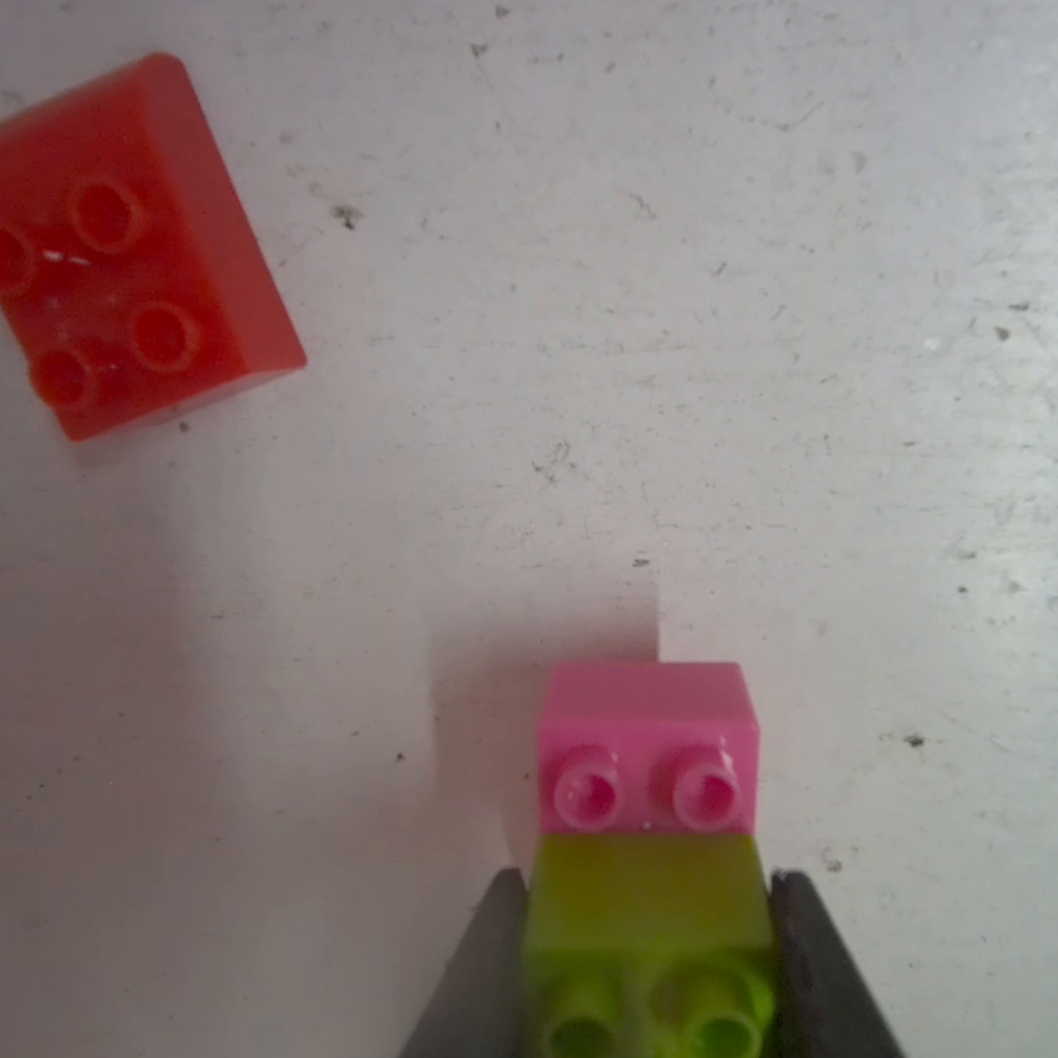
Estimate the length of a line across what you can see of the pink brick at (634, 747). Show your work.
Actual span ≈ 3.0 cm
Opposite edges: (538, 747), (758, 747)
Apparent span = 758 - 538 = 220 px
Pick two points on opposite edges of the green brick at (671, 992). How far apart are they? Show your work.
Actual span ≈ 2.8 cm
Opposite edges: (527, 992), (772, 992)
Apparent span = 772 - 527 = 245 px
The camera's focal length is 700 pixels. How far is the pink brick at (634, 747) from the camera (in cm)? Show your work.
Depth = focal length · actual span / apparent span = 700 · 3.0 / 220 = 9.5 cm
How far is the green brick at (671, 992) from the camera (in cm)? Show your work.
Depth = focal length · actual span / apparent span = 700 · 2.8 / 245 = 8.0 cm
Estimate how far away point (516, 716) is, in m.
0.14
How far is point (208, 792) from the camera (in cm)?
14.2
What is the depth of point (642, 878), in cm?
8.8
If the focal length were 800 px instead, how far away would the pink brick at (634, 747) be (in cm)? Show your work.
Depth = focal length · actual span / apparent span = 800 · 3.0 / 220 = 10.9 cm
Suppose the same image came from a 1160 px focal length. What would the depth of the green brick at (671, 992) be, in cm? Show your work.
Depth = focal length · actual span / apparent span = 1160 · 2.8 / 245 = 13.3 cm
